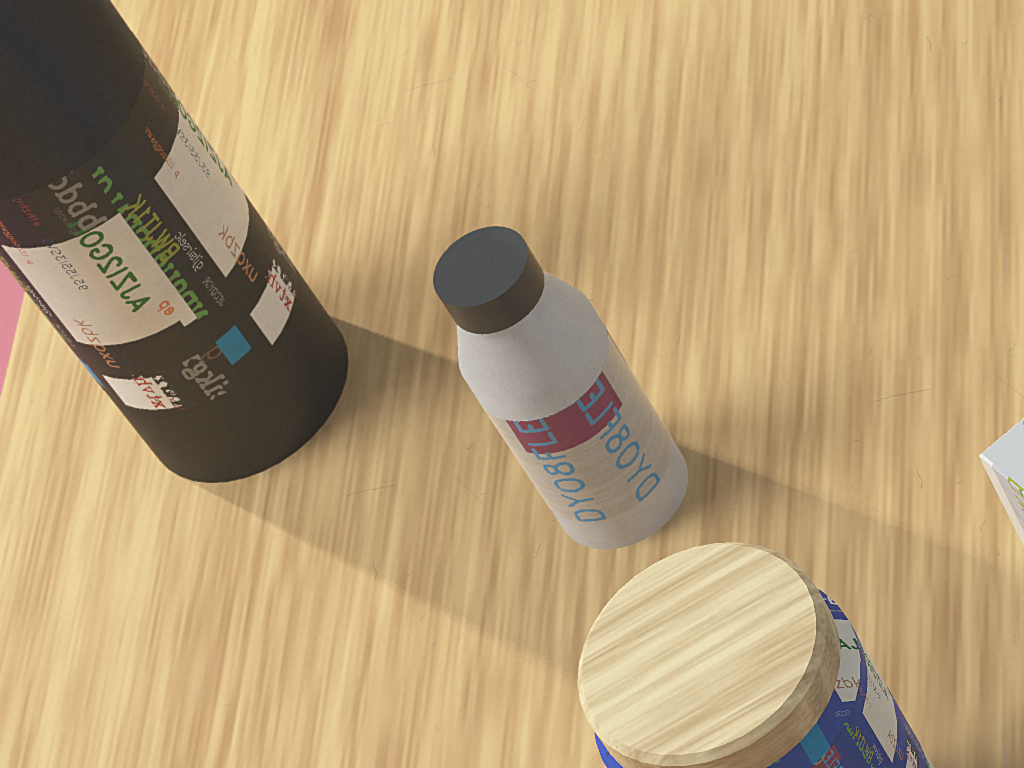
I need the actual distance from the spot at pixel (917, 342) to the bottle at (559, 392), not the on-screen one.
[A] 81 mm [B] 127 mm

[B]

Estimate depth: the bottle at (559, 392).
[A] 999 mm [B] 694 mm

[A]

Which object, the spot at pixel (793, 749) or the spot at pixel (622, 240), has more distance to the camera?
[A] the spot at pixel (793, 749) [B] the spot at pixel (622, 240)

[B]

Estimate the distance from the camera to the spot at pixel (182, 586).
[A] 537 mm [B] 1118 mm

[B]

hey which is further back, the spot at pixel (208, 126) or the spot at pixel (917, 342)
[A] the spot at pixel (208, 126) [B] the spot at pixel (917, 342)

[A]

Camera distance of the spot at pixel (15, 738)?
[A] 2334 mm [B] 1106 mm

[B]

